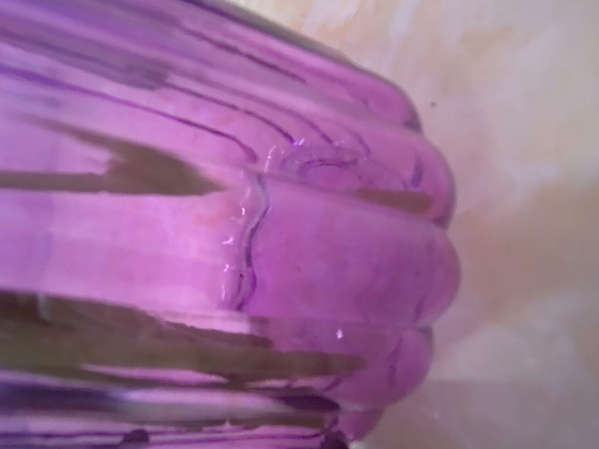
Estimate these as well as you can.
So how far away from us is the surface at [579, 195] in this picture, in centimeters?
9 centimeters
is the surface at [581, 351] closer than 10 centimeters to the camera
yes
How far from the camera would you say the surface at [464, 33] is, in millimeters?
107 millimeters
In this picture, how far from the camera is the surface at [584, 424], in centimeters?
8 centimeters
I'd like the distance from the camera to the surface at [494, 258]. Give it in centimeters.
9 centimeters
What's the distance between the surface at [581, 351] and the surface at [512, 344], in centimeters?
1 centimeter
